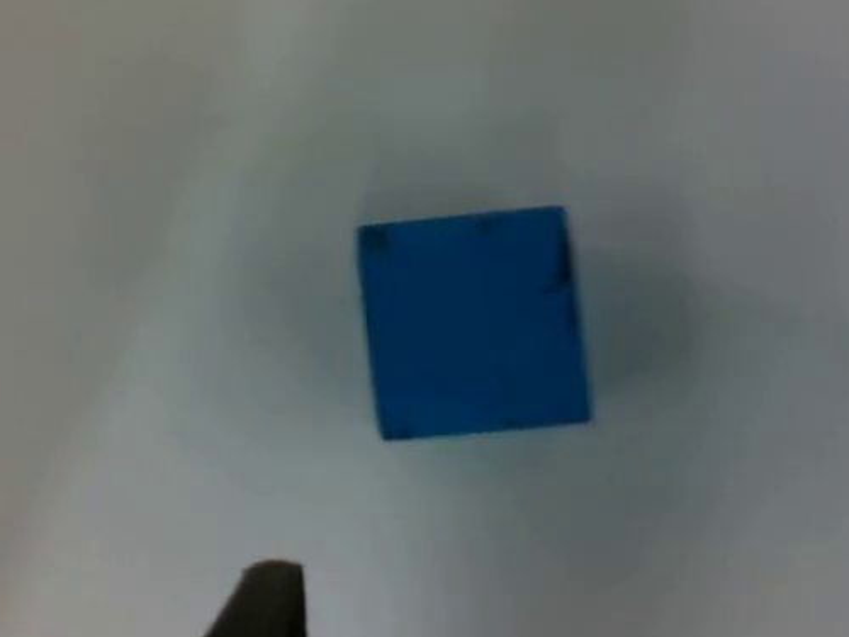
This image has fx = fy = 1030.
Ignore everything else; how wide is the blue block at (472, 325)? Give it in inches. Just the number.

1.9

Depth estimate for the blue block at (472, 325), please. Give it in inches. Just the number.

9.1

